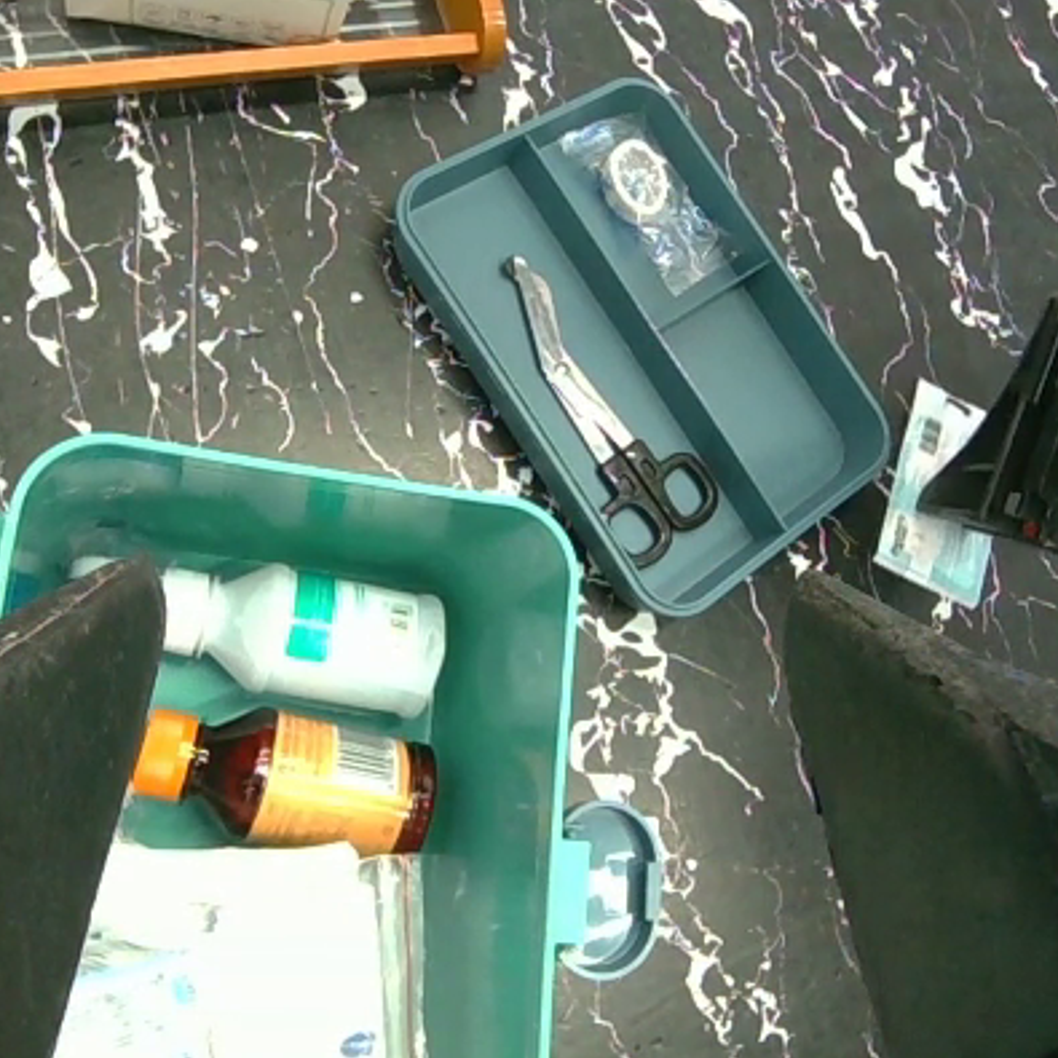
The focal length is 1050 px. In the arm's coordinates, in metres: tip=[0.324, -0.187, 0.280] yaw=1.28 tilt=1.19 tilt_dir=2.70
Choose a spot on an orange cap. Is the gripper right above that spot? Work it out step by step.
Orange cap: pixel (167, 748)
Where the gripper would land: (244, 701)
Gap right in the image ≈ -0.027 m
Gap up in the image ≈ -0.018 m
Image right, in the arm's axes = (cos(yaw), sin(yaw)) = (cos(1.28), sin(1.28)) = (0.287, 0.958)
Image up, in the arm's axes = (-sin(yaw), cos(yaw)) = (-0.958, 0.287)
Move = gap right * image right + gap up * image up = -0.027 * (0.287, 0.958) + (-0.018) * (-0.958, 0.287) = (0.009, -0.031) m
New position = tip + move = (0.324, -0.187) + (0.009, -0.031) = (0.333, -0.218) m
Length of the move = sqrt(0.009^2 + (-0.031)^2) = 0.032 m
Lined up (within 0.02 m)? 0.032 >= 0.02, so no
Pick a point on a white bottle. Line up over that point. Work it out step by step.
White bottle: pixel (317, 638)
Where the gripper would land: (244, 701)
Gap right in the image ≈ 0.019 m
Gap up in the image ≈ 0.019 m
Image right, in the arm's axes = (cos(yaw), sin(yaw)) = (cos(1.28), sin(1.28)) = (0.287, 0.958)
Image up, in the arm's axes = (-sin(yaw), cos(yaw)) = (-0.958, 0.287)
Move = gap right * image right + gap up * image up = 0.019 * (0.287, 0.958) + 0.019 * (-0.958, 0.287) = (-0.013, 0.024) m
New position = tip + move = (0.324, -0.187) + (-0.013, 0.024) = (0.311, -0.163) m
Length of the move = sqrt((-0.013)^2 + 0.024^2) = 0.027 m
Already lined up (within 0.02 m)? 0.027 >= 0.02, so no
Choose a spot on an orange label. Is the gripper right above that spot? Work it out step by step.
Orange label: pixel (341, 780)
Where the gripper would land: (244, 701)
Gap right in the image ≈ 0.029 m
Gap up in the image ≈ -0.027 m
Image right, in the arm's axes = (cos(yaw), sin(yaw)) = (cos(1.28), sin(1.28)) = (0.287, 0.958)
Image up, in the arm's axes = (-sin(yaw), cos(yaw)) = (-0.958, 0.287)
Move = gap right * image right + gap up * image up = 0.029 * (0.287, 0.958) + (-0.027) * (-0.958, 0.287) = (0.034, 0.020) m
New position = tip + move = (0.324, -0.187) + (0.034, 0.020) = (0.358, -0.167) m
Length of the move = sqrt(0.034^2 + 0.020^2) = 0.039 m
Lined up (within 0.02 m)? 0.039 >= 0.02, so no
